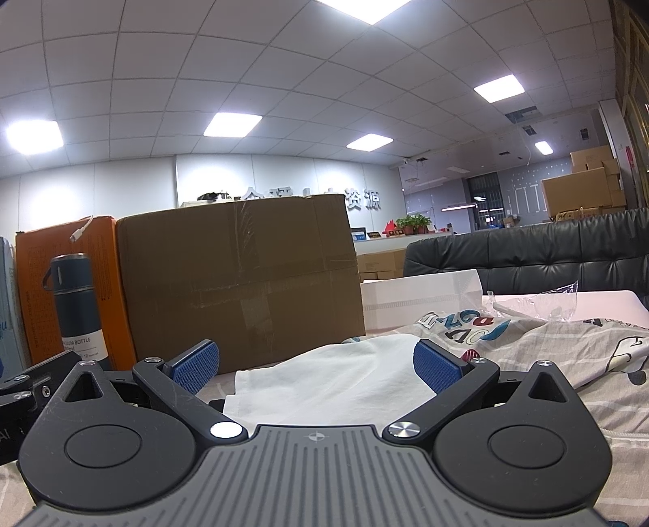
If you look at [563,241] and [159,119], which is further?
[159,119]

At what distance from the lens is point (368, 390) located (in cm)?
24.0

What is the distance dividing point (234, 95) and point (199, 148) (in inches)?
52.80

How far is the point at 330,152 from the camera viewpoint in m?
4.665

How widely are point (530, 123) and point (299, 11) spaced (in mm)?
3865

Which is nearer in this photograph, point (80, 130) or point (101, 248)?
point (101, 248)

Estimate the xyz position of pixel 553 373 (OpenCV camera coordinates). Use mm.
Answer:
(71, 31, 66)

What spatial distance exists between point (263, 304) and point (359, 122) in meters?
3.788

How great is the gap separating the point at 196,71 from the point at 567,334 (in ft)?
9.222

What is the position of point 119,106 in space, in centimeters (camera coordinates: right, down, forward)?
(-187.4, -155.2, 212.2)

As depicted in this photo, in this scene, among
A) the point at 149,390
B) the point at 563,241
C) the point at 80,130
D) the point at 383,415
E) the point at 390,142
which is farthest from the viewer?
the point at 390,142

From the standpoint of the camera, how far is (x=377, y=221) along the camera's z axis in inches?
210.06

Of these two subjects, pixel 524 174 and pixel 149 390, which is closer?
pixel 149 390

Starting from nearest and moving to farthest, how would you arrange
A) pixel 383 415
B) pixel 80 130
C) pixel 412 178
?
pixel 383 415 → pixel 80 130 → pixel 412 178

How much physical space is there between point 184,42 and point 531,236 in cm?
254.3

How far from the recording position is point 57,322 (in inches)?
12.67

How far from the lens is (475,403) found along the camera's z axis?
0.068 m

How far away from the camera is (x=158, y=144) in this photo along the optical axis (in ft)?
10.529

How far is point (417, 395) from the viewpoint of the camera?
22.1 centimetres

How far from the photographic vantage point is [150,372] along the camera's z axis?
0.077 m

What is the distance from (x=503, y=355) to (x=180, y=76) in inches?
110.98

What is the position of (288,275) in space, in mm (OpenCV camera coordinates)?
(-45, 10, 500)

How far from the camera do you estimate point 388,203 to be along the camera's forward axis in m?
5.540
